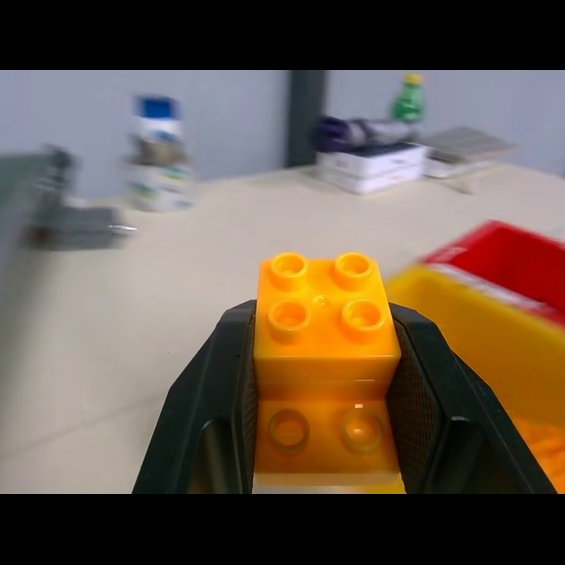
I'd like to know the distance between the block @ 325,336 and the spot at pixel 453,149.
The distance of the block @ 325,336 from the spot at pixel 453,149 is about 0.678 m.
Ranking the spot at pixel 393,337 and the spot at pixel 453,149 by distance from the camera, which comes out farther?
In this photo, of the spot at pixel 393,337 and the spot at pixel 453,149, the more distant one is the spot at pixel 453,149.
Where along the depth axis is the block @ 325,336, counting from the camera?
The camera is separated from the block @ 325,336 by 0.077 m.
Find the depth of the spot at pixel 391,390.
The depth of the spot at pixel 391,390 is 0.079 m.
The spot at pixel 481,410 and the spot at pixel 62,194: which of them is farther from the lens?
Between the spot at pixel 481,410 and the spot at pixel 62,194, the more distant from the lens is the spot at pixel 62,194.
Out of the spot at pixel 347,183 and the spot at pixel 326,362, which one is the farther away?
Comparing the spot at pixel 347,183 with the spot at pixel 326,362, the object at greater depth is the spot at pixel 347,183.
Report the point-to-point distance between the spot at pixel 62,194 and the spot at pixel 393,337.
In the real scene, the spot at pixel 62,194 and the spot at pixel 393,337 are separated by 0.456 m, point to point.
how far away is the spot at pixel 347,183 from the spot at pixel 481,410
The spot at pixel 347,183 lies at a distance from the spot at pixel 481,410 of about 0.537 m.
